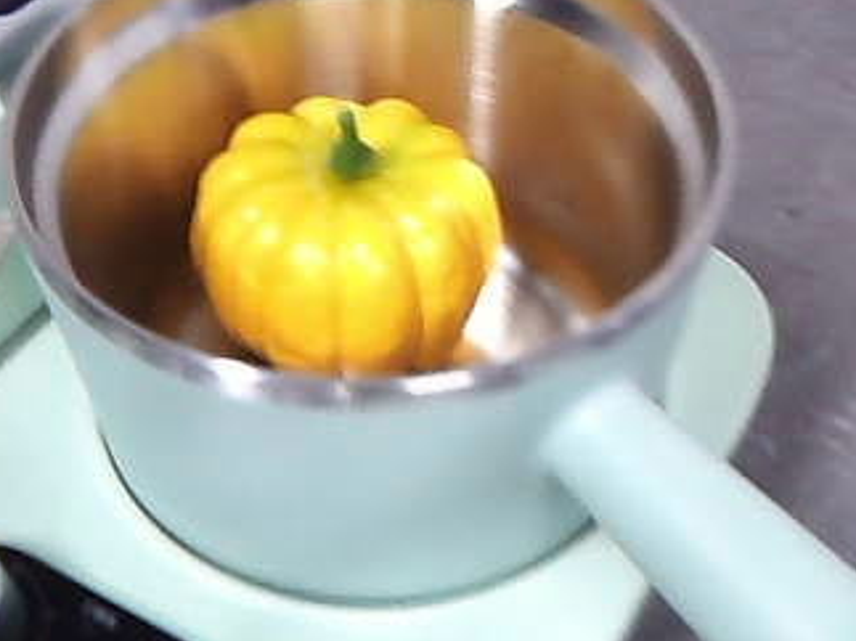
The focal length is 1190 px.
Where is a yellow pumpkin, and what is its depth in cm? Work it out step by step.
Location: (345, 226)
Opposite edges: (191, 230), (499, 241)
Size in pixels = √((499 − 191)² + (241 − 230)²) = 308 px
Actual size ≈ 7.9 cm
Depth = focal length × actual size ÷ size in pixels = 1190 × 7.9 ÷ 308 = 30.5 cm
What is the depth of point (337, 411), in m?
0.23
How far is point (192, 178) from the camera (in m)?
0.32
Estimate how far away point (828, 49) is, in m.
0.51
